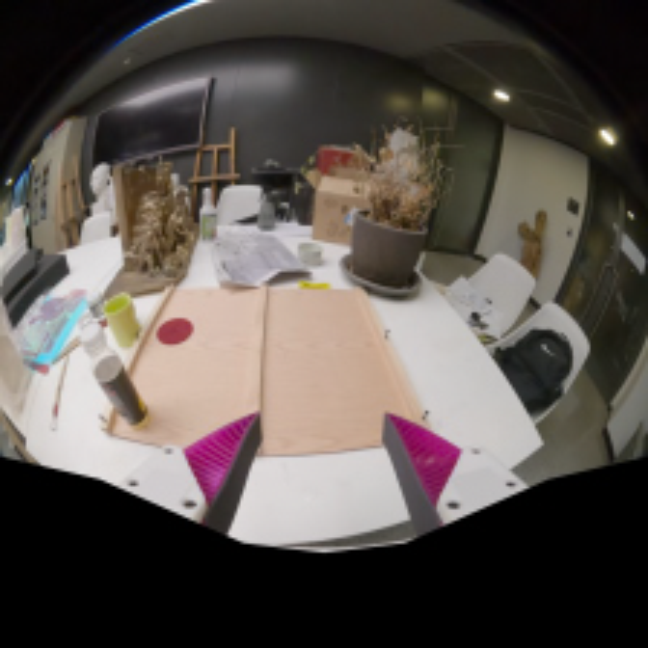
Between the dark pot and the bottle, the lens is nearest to the bottle.
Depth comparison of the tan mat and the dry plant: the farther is the dry plant.
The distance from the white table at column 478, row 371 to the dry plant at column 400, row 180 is 0.576 meters.
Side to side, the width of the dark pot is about 0.194 meters.
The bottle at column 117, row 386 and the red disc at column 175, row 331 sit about 0.265 meters from each other.
